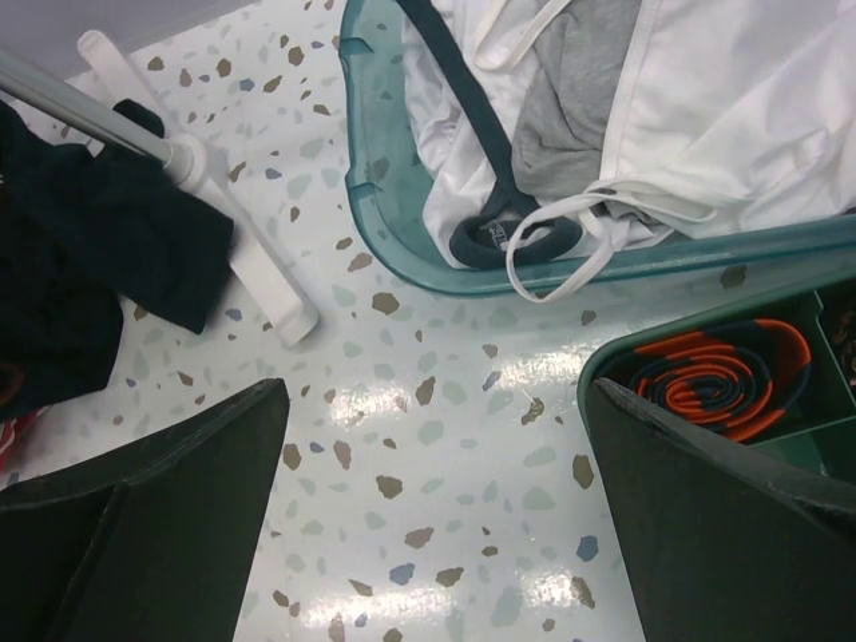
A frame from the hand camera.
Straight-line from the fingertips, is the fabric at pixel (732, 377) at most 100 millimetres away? no
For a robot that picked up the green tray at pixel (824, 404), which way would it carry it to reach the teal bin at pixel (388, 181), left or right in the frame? left
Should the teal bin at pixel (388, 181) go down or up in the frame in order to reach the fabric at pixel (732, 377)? down
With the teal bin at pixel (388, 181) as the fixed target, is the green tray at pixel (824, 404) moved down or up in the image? up
